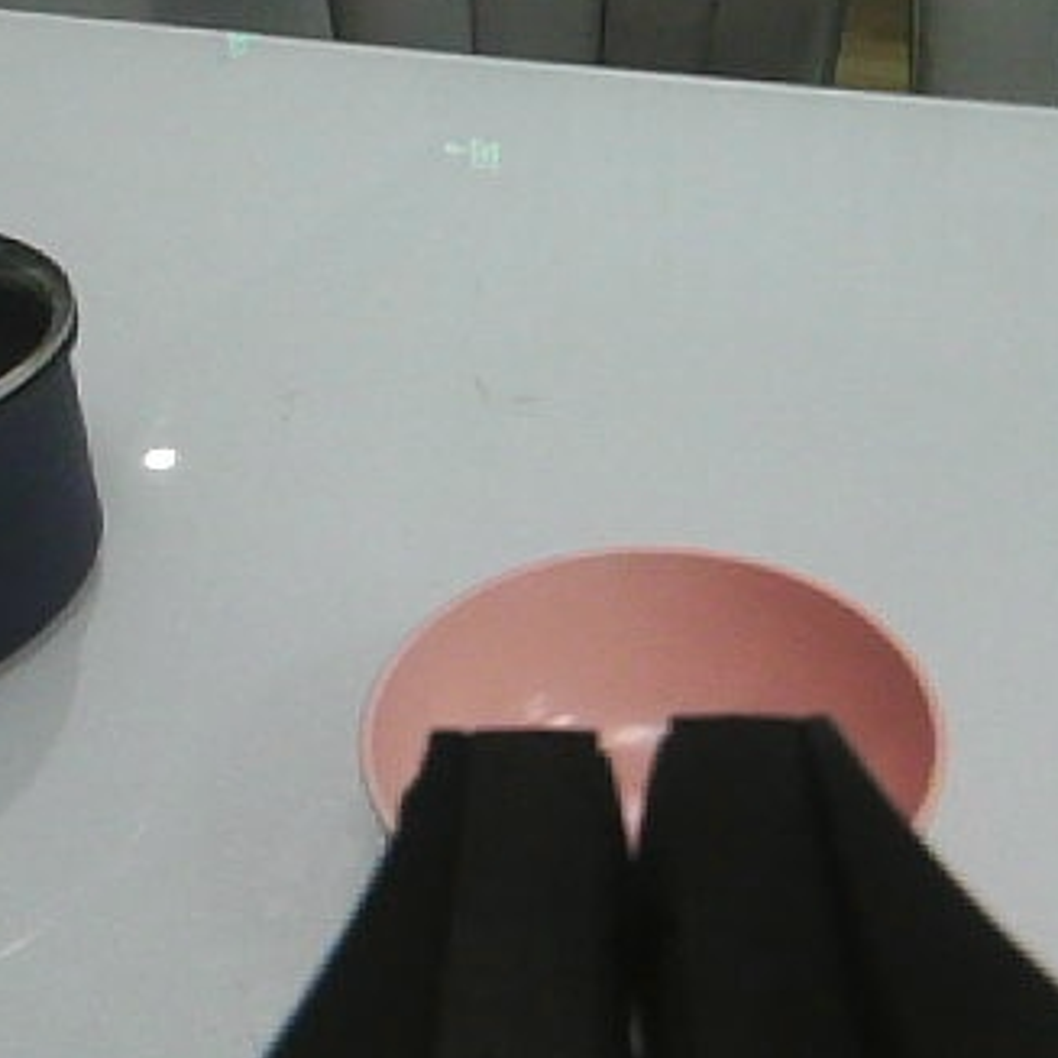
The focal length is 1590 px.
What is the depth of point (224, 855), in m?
0.410
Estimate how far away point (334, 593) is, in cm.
50.8
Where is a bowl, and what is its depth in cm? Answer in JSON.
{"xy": [609, 642], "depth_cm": 42.2}
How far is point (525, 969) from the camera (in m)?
0.084
